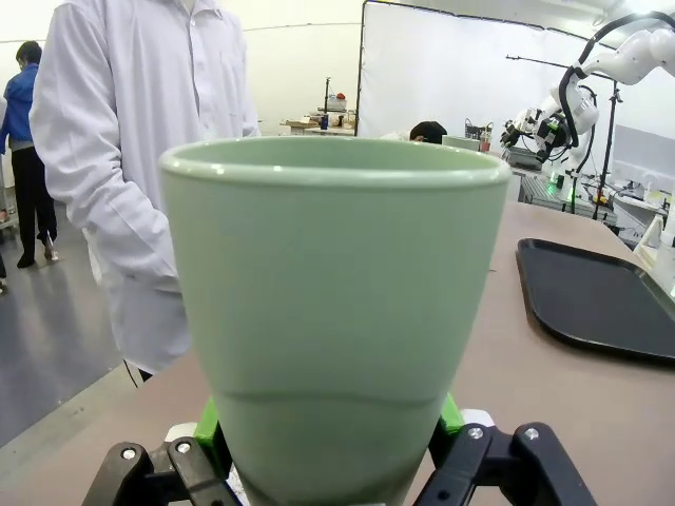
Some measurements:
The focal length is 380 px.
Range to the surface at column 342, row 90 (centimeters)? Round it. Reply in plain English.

The estimated depth of the surface at column 342, row 90 from the camera is 496cm.

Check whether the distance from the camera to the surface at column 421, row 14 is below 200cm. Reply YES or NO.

NO.

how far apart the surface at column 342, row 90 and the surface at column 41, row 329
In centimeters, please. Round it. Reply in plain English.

The vector from the surface at column 342, row 90 to the surface at column 41, row 329 has a length of 462cm.

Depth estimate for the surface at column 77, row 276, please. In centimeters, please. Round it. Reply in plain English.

Relative to the camera, the surface at column 77, row 276 sits at a depth of 220cm.

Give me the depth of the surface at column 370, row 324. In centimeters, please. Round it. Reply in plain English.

The distance from the camera to the surface at column 370, row 324 comes out to 6cm.

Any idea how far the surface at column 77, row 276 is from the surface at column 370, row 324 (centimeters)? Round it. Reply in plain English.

From the surface at column 77, row 276 to the surface at column 370, row 324 it is 279cm.

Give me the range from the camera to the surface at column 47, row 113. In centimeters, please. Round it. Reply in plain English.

The estimated depth of the surface at column 47, row 113 from the camera is 38cm.

